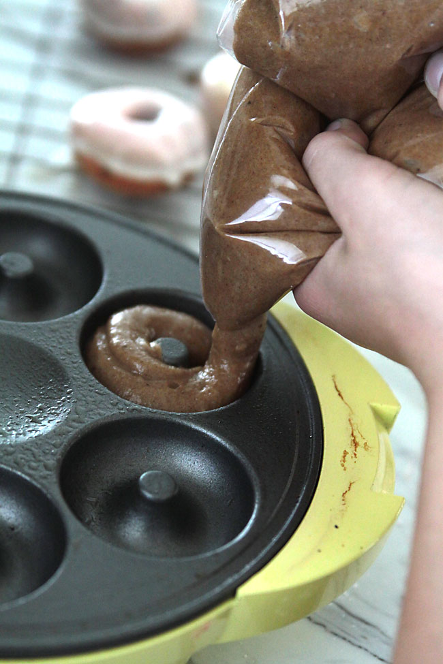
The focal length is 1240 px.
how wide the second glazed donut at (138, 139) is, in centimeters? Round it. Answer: 7
